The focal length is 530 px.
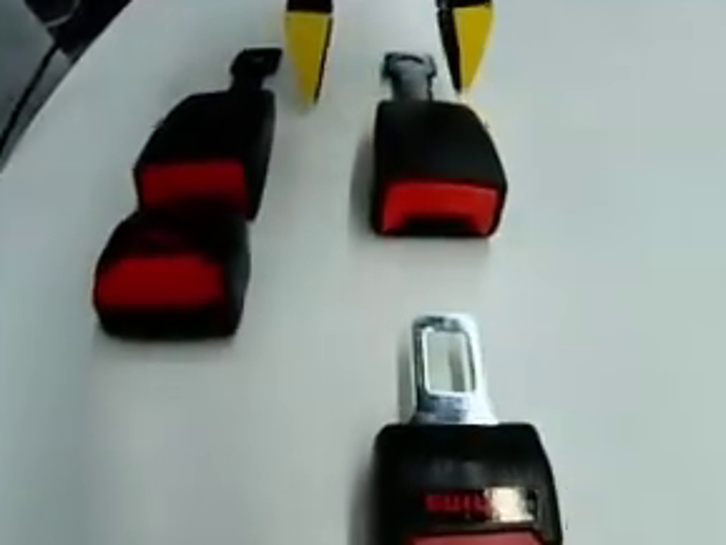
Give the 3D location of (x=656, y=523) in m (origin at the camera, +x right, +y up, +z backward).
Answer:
(0.102, -0.084, -0.149)

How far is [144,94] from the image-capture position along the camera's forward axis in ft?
0.970

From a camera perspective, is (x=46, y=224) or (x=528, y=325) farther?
(x=46, y=224)

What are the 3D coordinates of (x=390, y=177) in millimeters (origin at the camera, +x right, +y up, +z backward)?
(10, 37, -203)

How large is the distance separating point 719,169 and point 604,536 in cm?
26.7

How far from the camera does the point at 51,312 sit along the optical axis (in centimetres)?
19.4

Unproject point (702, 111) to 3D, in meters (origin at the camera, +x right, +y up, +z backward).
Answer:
(0.255, 0.141, -0.344)

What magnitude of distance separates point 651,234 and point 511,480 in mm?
169

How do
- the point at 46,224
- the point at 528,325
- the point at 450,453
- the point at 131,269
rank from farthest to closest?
the point at 46,224 → the point at 528,325 → the point at 131,269 → the point at 450,453

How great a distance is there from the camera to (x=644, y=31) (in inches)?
17.31

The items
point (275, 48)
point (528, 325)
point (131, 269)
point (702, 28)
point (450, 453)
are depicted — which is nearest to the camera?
point (450, 453)

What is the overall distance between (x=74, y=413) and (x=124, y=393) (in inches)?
0.83

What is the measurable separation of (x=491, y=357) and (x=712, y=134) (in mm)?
282

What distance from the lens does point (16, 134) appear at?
0.278 metres

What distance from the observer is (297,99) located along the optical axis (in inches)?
11.41

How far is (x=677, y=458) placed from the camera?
16.5 centimetres

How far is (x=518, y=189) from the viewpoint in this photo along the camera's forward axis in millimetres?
250

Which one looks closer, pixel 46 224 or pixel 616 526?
pixel 616 526

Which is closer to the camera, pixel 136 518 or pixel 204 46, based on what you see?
pixel 136 518

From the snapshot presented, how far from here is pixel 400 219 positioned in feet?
0.694

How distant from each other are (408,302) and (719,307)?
153 mm

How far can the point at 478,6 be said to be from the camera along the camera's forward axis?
24.6 cm
